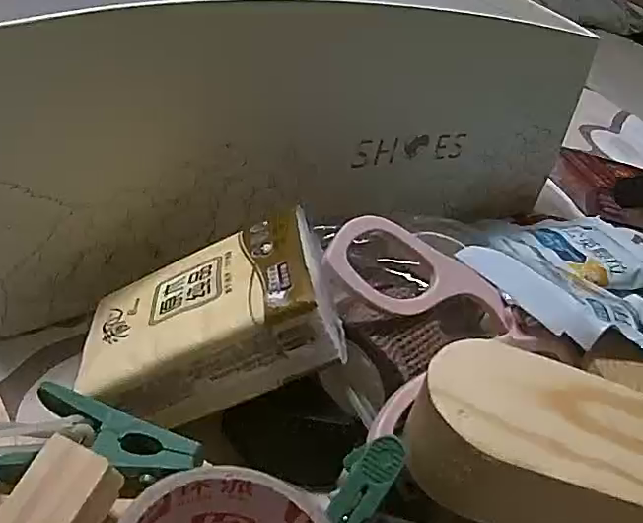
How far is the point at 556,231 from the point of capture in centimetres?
29.8

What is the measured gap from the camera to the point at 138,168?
18.9 cm

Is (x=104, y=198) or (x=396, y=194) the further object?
(x=396, y=194)

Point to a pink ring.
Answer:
(393, 267)

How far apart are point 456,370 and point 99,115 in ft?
0.401

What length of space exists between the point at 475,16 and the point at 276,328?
6.36 inches

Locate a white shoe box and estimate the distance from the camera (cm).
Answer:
[255,139], 20.9 cm

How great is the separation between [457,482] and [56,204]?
142 mm

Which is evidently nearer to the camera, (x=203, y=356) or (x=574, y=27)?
(x=203, y=356)

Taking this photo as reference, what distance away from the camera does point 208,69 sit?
0.181 metres

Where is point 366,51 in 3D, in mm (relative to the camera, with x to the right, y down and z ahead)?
(18, -76, 211)

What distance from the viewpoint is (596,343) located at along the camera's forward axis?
175 mm

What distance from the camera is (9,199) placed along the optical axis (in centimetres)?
16.8

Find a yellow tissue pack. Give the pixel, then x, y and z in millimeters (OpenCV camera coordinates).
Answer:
(206, 317), at (-29, 14, 152)

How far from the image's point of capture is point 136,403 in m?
0.151

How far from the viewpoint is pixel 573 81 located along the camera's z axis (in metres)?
0.292

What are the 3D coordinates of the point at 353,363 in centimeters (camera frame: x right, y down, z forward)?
(0.9, 2.7, 16.4)

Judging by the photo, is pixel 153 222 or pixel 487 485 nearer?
pixel 487 485

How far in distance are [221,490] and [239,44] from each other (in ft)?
0.436

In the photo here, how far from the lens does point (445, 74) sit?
23.9 centimetres
